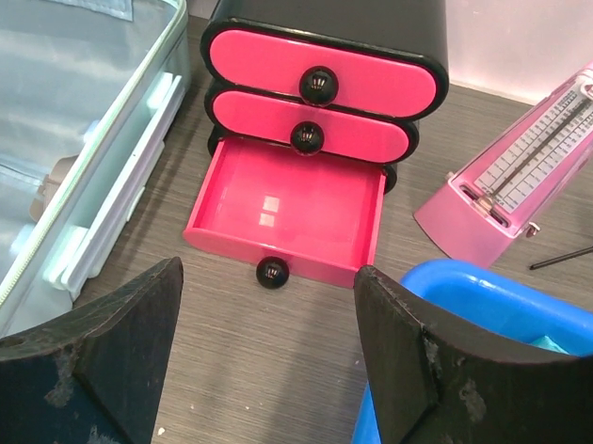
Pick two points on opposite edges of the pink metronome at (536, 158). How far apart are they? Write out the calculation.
Physical span: about 6.4 cm
Edges: (511, 127), (561, 189)
Span in the image = sqrt((561 - 511)^2 + (189 - 127)^2) = 80 px
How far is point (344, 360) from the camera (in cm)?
36.0
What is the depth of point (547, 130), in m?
0.31
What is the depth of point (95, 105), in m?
0.47
